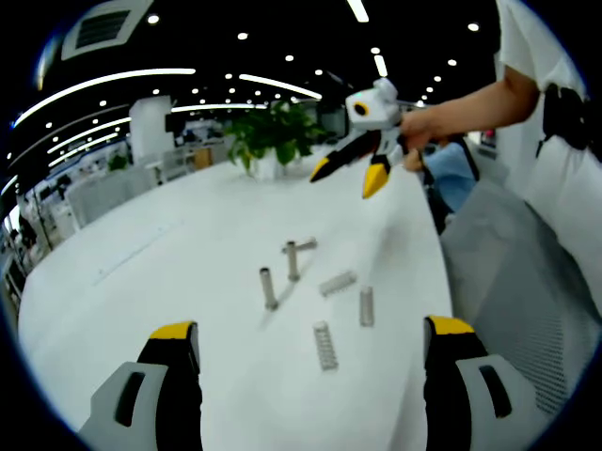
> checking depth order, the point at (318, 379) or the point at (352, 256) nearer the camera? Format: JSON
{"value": "point at (318, 379)"}
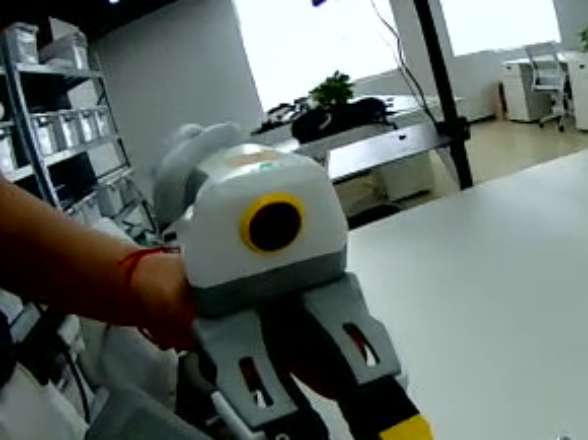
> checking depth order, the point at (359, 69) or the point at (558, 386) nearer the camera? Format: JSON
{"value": "point at (558, 386)"}
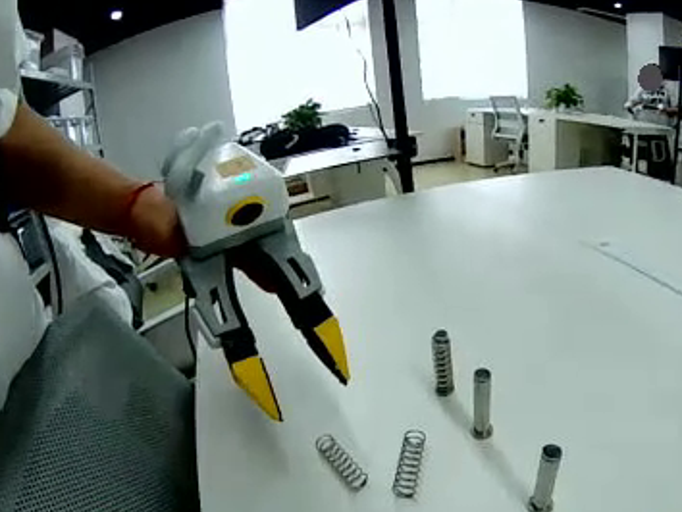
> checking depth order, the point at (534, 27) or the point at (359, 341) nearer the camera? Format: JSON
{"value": "point at (359, 341)"}
